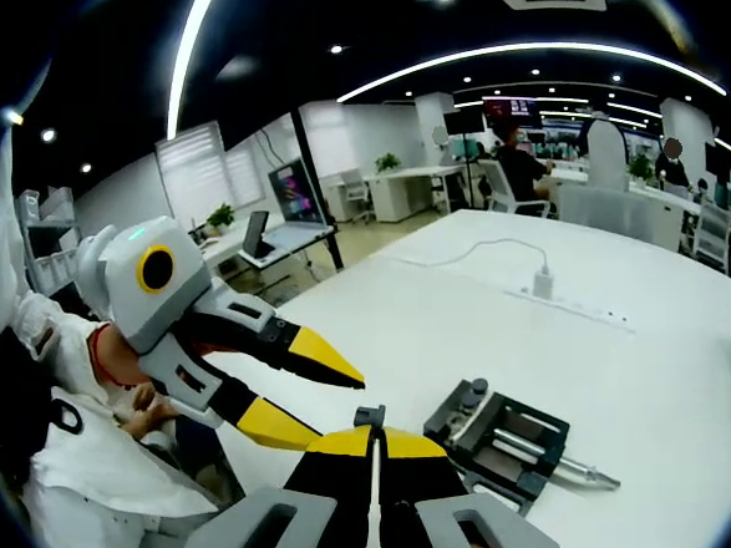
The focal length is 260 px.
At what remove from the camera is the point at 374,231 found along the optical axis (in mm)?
3920

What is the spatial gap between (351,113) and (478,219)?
5.164 m

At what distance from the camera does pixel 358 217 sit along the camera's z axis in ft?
14.982

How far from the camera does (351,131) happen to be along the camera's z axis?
4999mm

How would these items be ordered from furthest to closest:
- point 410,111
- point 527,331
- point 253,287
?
point 410,111 → point 253,287 → point 527,331

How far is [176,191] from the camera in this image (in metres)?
3.245

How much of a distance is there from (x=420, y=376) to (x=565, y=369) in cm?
22.5

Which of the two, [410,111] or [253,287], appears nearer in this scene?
[253,287]

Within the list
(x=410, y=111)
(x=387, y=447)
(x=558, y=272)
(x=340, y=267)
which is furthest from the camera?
(x=410, y=111)

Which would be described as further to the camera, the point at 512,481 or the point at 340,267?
the point at 340,267

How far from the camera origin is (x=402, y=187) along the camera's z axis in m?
3.964

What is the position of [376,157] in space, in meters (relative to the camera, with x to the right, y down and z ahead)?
(0.236, -2.586, 5.443)

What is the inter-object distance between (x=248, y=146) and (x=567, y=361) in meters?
4.934

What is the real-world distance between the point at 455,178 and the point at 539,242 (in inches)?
140.83

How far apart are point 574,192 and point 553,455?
1.023 metres

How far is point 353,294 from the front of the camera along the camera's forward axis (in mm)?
631

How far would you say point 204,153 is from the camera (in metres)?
3.448

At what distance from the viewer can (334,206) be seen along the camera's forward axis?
4709mm

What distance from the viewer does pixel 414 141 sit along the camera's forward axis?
6124 mm

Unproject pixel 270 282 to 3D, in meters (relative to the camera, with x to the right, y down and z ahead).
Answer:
(-1.091, 0.079, 2.913)

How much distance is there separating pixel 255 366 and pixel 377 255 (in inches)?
19.80

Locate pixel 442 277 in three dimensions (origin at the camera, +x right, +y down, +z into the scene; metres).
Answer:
(0.184, 0.006, 0.611)

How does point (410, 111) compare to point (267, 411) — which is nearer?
point (267, 411)
